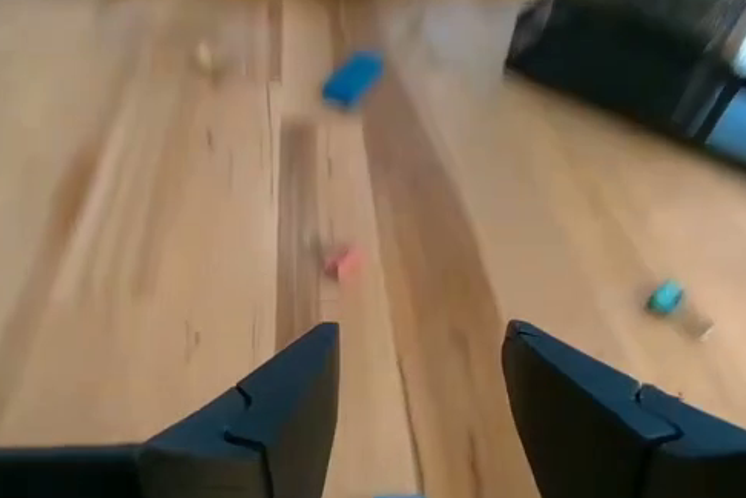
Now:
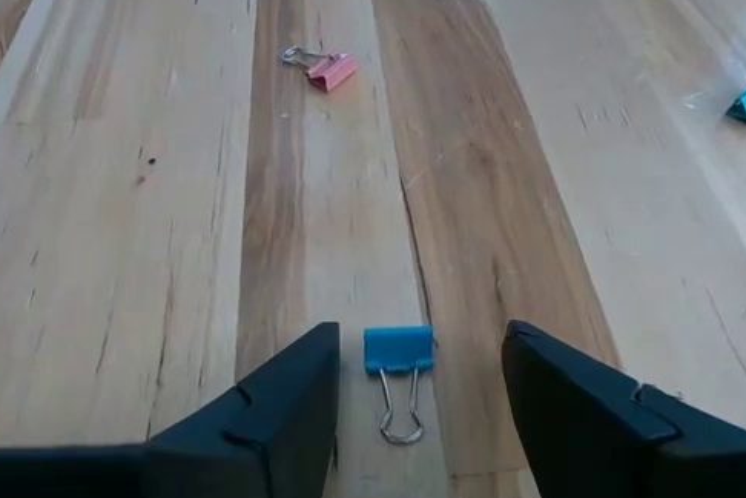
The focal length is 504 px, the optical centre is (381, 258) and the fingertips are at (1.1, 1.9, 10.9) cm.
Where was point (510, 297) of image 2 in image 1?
[481, 463]
